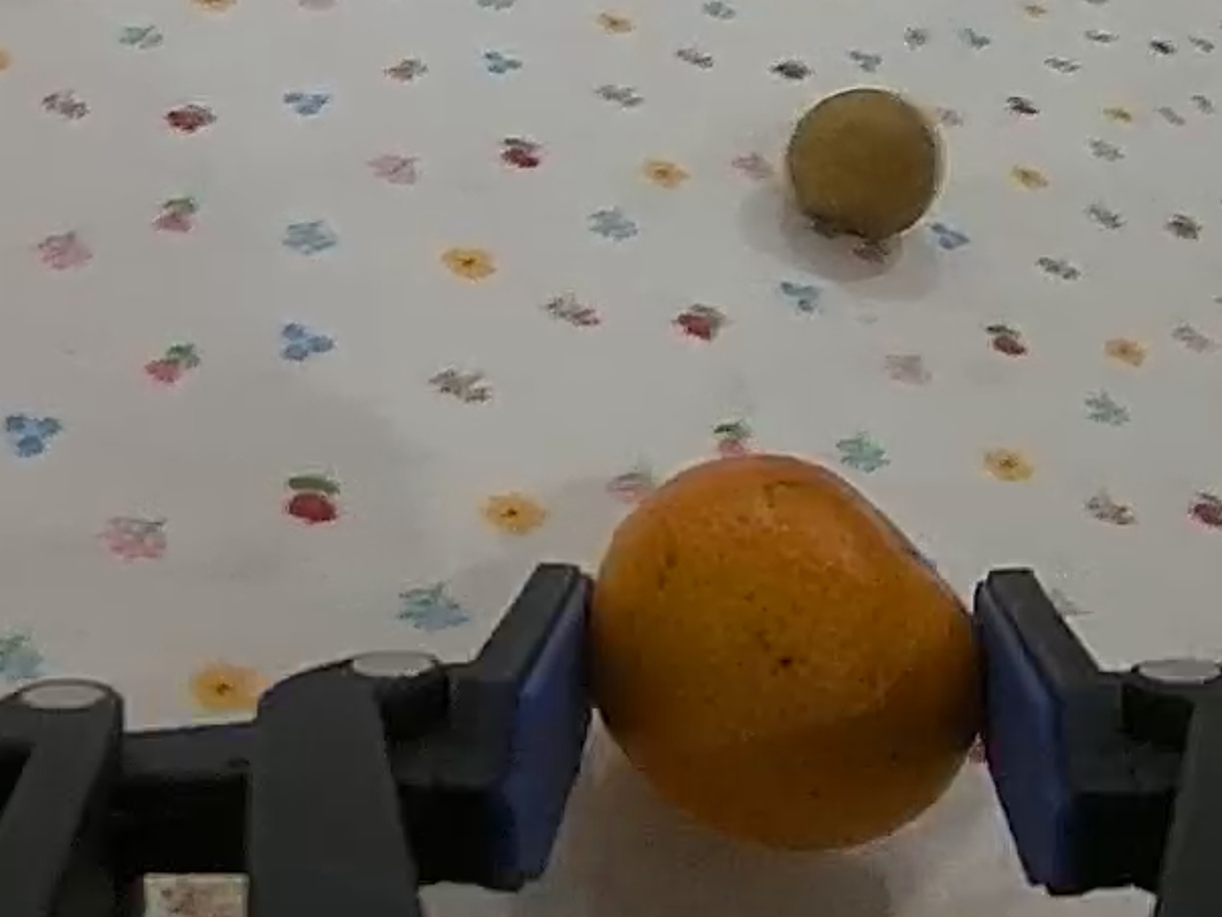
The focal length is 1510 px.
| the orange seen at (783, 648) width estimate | 0.040 m. |
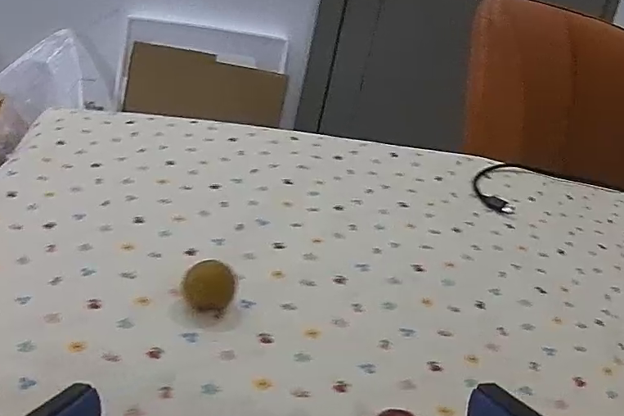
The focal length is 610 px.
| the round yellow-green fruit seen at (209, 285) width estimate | 0.028 m. |
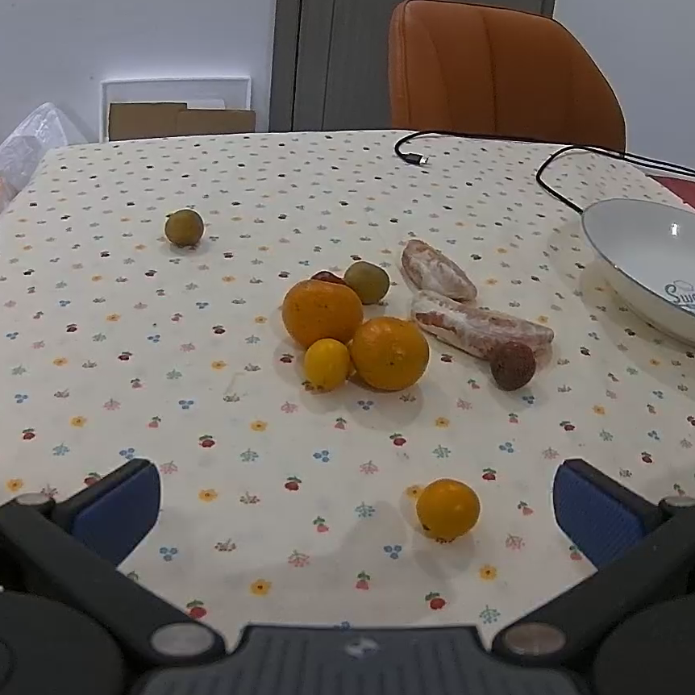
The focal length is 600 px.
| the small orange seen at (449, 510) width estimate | 0.025 m. |
